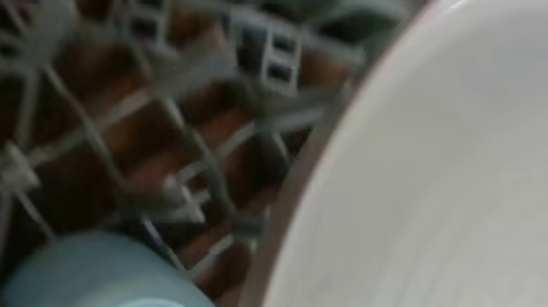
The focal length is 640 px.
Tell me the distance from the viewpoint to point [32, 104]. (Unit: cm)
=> Close to 26.2 cm.
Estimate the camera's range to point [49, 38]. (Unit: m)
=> 0.230 m.
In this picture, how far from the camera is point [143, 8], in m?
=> That's 0.287 m.
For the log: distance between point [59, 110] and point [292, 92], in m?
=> Looks like 0.111 m.
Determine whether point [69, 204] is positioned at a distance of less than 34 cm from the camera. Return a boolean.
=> true
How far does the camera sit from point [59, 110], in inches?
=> 10.5 in or so.
